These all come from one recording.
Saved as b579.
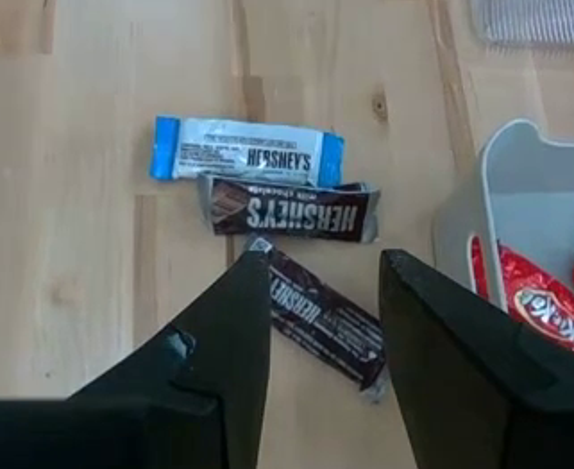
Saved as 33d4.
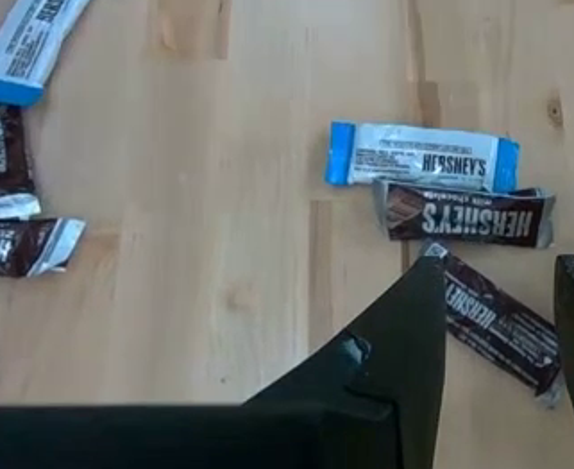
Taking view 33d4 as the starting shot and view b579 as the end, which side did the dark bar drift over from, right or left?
right
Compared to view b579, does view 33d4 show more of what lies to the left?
yes
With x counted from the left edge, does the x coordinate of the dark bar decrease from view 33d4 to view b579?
yes
